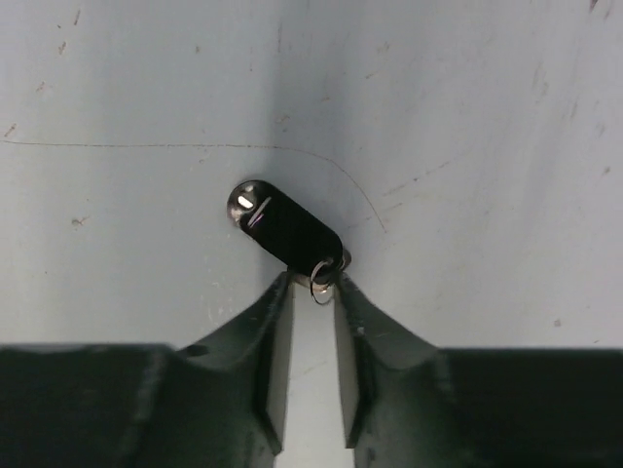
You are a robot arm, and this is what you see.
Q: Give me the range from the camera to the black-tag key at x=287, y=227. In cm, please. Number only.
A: 14
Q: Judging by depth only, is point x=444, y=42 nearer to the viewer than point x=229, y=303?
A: Yes
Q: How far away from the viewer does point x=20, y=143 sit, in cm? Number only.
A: 13
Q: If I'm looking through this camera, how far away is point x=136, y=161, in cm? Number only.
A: 14
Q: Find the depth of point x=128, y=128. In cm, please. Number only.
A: 13
